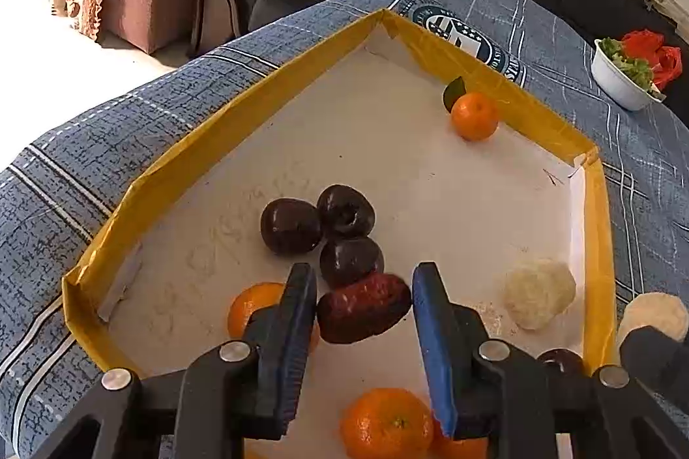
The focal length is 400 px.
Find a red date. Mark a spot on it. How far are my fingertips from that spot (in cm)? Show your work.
Where the fingertips would meet: at (365, 274), depth ≈ 13.1 cm
Red date: at (363, 307), depth ≈ 10.6 cm
Forward = object depth - fingertip depth = 10.6 - 13.1 = -2.5 cm
Right of the fingertips ≈ 0.0 cm
Down from the fingertips ≈ 0.3 cm
Straight-line distance = sqrt(forward^2 + right^2 + down^2) = sqrt((-2.5)^2 + 0.0^2 + 0.3^2) = 2.5 cm
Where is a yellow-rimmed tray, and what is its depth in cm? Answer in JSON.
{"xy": [211, 148], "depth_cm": 18.0}
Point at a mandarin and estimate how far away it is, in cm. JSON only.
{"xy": [386, 429], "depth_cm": 12.0}
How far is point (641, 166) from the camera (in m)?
0.420
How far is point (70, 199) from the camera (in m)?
0.149
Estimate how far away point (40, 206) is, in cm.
13.9
